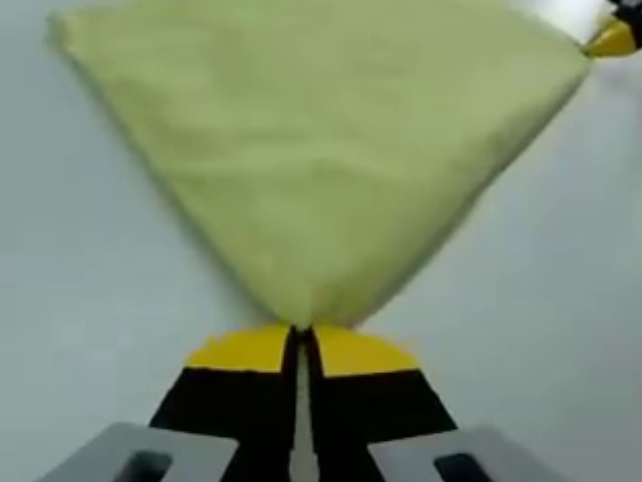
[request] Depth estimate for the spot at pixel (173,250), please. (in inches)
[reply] 5.7 in
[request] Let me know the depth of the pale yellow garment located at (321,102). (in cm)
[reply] 19.2 cm
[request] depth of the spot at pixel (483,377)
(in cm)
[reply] 14.6 cm
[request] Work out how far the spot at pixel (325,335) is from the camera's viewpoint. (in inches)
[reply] 4.4 in
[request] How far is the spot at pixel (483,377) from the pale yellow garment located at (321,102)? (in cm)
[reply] 13.8 cm
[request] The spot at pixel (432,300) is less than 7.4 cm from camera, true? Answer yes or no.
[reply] no
